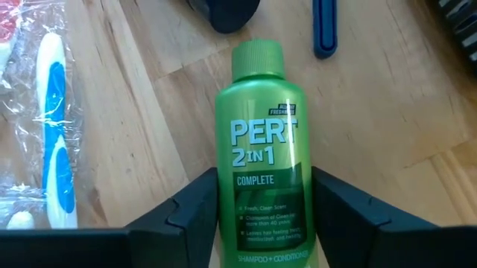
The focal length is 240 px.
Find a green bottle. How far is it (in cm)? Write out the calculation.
Pixel: (264, 164)
Edges: (217, 157), (309, 152)
Size in pixels = √((309 − 217)² + (157 − 152)²) = 92 px
True size ≈ 3.3 cm
Distance from the camera = focal length × true size ÷ size in pixels = 240 × 3.3 ÷ 92 = 8.6 cm
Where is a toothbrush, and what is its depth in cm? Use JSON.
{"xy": [58, 187], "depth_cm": 10.1}
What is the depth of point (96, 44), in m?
0.116
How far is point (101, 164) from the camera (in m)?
0.109
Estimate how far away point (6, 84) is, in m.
0.113
